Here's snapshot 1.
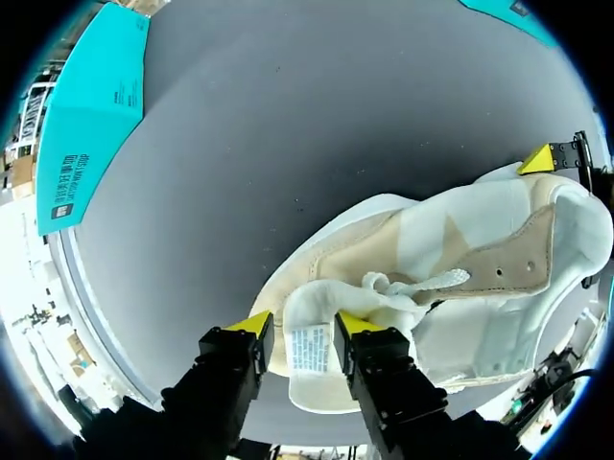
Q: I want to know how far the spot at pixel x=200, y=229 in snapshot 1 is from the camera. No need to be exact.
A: About 168 mm
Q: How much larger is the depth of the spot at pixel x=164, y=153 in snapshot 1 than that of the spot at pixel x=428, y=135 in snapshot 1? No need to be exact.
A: About 41 mm
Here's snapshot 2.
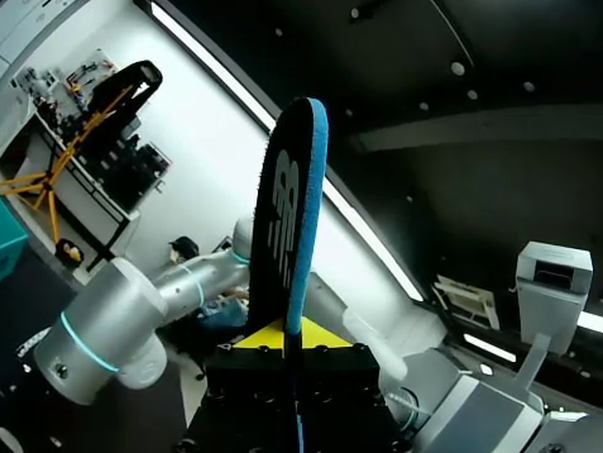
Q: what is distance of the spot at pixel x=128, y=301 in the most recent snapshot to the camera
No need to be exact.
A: About 237 mm
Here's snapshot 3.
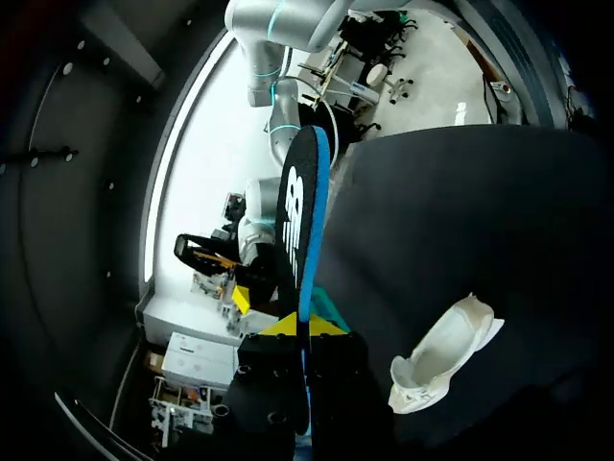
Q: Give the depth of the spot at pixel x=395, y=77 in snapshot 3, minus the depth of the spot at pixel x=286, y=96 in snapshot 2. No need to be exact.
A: -921 mm
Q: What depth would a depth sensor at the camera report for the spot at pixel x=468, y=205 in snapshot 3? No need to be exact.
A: About 317 mm
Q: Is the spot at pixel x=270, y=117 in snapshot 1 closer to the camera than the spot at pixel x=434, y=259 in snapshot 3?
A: Yes
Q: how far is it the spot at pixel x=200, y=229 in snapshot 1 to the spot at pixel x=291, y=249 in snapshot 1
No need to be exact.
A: About 87 mm
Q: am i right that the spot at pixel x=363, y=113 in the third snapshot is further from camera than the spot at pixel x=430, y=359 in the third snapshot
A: Yes
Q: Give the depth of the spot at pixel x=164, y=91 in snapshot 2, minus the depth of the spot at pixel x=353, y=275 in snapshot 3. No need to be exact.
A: 1864 mm
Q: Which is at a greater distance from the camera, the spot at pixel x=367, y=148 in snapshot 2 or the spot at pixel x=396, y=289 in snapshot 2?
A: The spot at pixel x=396, y=289 in snapshot 2
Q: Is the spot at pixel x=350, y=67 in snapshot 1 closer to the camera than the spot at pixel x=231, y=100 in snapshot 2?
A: Yes
